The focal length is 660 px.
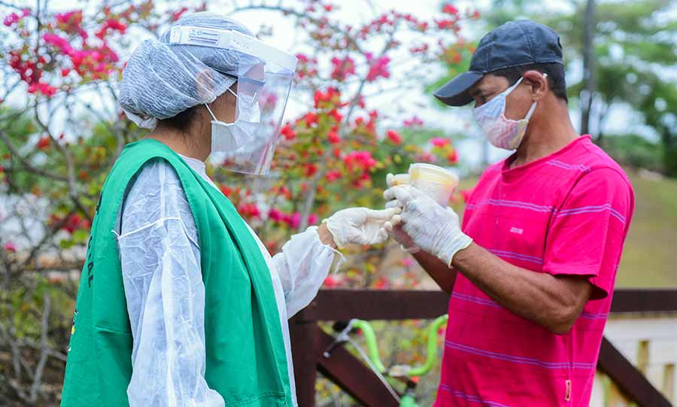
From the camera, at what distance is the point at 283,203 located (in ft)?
13.9

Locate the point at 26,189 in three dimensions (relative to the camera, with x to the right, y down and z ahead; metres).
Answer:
(-2.05, -0.09, 4.38)

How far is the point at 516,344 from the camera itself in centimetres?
197

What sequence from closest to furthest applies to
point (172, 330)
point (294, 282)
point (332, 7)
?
point (172, 330)
point (294, 282)
point (332, 7)

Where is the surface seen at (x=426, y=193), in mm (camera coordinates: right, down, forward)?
(275, -30, 2068)

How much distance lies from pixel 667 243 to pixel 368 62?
50.9 ft

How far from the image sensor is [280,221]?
12.9ft

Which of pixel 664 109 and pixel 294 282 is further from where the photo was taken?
pixel 664 109

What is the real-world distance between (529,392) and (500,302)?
29cm

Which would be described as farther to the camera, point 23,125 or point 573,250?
point 23,125

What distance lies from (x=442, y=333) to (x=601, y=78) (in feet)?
76.6

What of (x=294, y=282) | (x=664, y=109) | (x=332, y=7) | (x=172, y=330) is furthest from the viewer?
(x=664, y=109)

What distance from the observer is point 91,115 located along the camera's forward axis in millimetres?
4035

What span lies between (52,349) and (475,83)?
9.24 ft

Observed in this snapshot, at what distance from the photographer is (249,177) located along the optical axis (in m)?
3.85

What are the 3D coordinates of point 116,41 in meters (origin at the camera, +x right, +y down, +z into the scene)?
(-1.16, -0.84, 3.46)

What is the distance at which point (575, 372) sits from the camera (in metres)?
1.95

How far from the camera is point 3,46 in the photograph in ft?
10.2

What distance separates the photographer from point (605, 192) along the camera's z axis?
1843 millimetres

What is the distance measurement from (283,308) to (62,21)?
2.19 meters

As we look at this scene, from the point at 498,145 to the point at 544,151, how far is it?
0.17 metres

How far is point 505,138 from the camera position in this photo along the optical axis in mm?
2150
